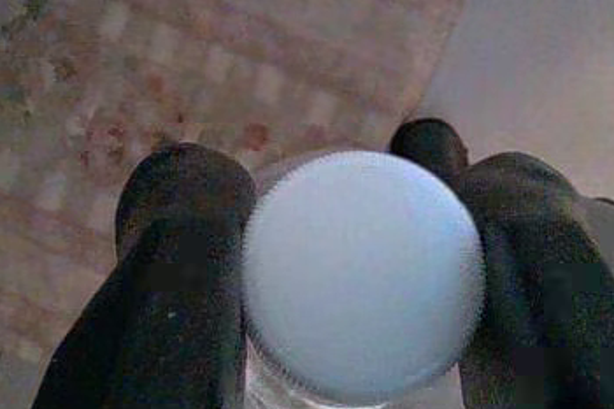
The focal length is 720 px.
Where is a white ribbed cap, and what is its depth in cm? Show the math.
Position in the image: (364, 248)
Edge pixels: (364, 151), (364, 402)
Size in the image = 402 - 151 = 251 px
True size ~ 2.8 cm
Depth = focal length * true size / size in the image = 720 * 2.8 / 251 = 8.0 cm
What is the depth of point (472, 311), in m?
0.078
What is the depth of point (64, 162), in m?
0.688
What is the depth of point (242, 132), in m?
0.669
